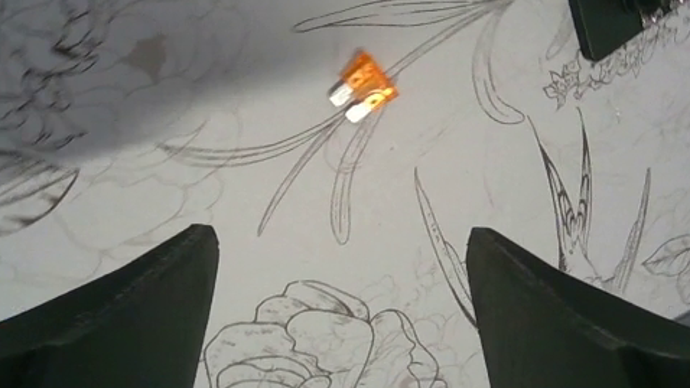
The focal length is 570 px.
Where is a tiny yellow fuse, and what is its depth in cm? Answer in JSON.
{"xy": [363, 88], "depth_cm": 19.6}
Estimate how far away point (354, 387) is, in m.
0.249
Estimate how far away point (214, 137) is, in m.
0.183
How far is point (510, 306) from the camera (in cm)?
11.1
